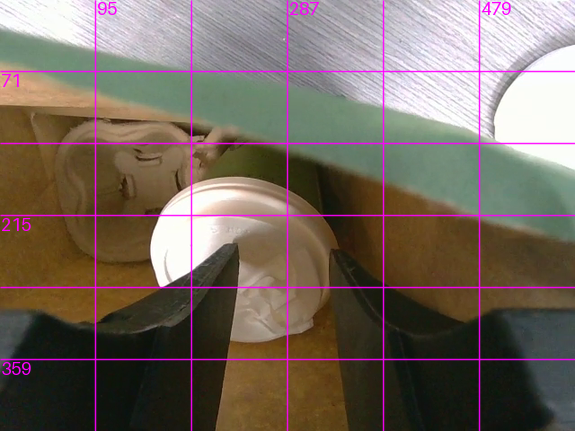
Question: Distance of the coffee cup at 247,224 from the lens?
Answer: Depth: 14.4 centimetres.

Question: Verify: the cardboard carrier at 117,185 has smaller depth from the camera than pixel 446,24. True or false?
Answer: False.

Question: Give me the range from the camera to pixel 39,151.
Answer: Looks like 23.3 centimetres.

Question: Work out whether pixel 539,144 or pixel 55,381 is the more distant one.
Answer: Pixel 539,144, I'd say.

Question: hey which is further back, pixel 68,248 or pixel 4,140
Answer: Pixel 68,248 is further.

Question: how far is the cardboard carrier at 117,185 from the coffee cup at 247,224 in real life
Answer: About 18.7 centimetres, straight-line.

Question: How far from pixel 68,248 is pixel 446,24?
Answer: Approximately 30.9 centimetres.

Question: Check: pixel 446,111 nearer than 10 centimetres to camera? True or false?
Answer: False.

